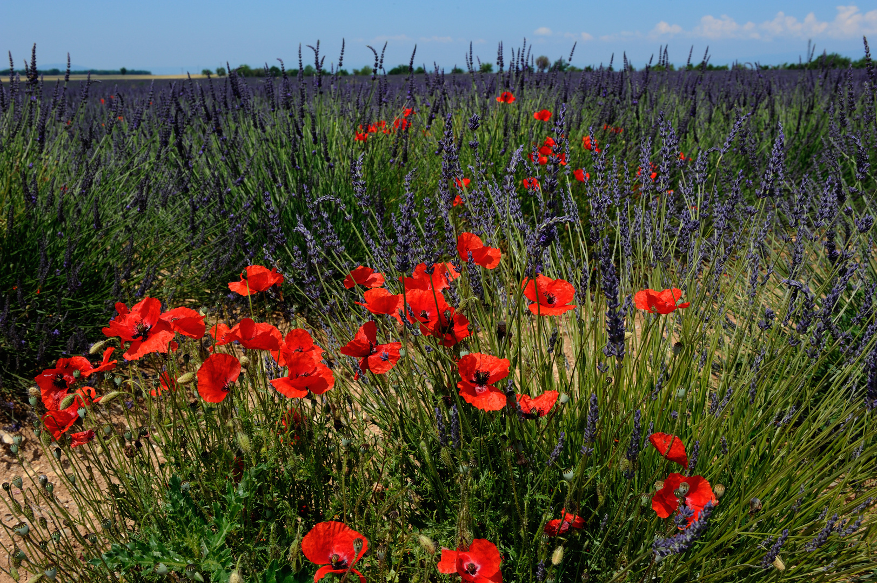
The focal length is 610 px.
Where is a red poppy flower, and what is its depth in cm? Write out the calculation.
Pixel: (141, 328)
Edge pixels: (113, 318), (172, 339)
Size in pixels = √((172 - 113)² + (339 - 318)²) = 63 px
Real size ≈ 7.5 cm
Distance from the camera = focal length × real size / size in pixels = 610 × 7.5 / 63 = 72.6 cm
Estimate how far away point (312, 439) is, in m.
0.84
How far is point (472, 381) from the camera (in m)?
0.68
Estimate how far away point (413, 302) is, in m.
0.71
